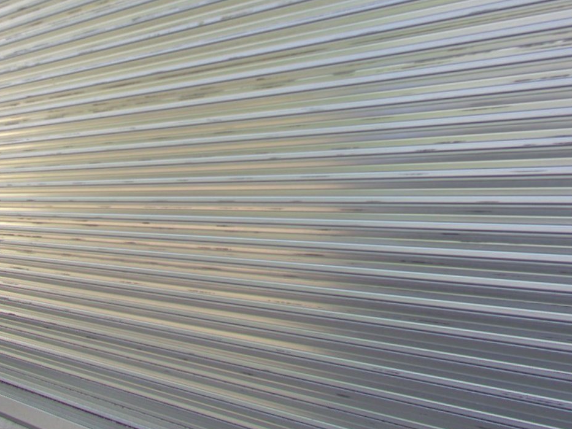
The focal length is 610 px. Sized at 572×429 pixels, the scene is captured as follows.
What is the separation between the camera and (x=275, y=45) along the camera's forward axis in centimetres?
267

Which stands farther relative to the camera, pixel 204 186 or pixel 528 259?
pixel 204 186

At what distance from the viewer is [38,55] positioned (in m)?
3.53

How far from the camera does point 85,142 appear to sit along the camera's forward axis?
3.33 meters

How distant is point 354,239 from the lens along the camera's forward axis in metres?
2.54

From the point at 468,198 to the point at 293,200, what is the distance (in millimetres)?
705

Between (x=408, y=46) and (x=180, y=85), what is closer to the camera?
(x=408, y=46)

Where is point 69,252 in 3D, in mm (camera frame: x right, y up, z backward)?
(-1256, -217, -3412)

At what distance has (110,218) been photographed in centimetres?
319

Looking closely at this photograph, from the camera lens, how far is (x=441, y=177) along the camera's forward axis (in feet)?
7.66

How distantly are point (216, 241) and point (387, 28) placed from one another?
118 cm

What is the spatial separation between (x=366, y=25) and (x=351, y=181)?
60 cm

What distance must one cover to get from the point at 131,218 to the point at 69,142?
0.66 metres

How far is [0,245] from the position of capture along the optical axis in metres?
3.79

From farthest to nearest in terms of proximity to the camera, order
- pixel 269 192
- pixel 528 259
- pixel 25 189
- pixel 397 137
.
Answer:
pixel 25 189
pixel 269 192
pixel 397 137
pixel 528 259

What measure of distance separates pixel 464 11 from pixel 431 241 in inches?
31.0

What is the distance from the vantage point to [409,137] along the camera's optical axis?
95.0 inches

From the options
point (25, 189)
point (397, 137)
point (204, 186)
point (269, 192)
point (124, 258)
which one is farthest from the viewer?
point (25, 189)

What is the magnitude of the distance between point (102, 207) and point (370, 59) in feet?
5.45

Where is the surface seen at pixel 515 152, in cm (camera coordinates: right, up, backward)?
(76, 21, -222)

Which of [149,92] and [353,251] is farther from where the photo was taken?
[149,92]

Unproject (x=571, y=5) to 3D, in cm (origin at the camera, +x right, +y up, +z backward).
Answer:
(88, 64, -210)

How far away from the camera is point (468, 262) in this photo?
89.9 inches
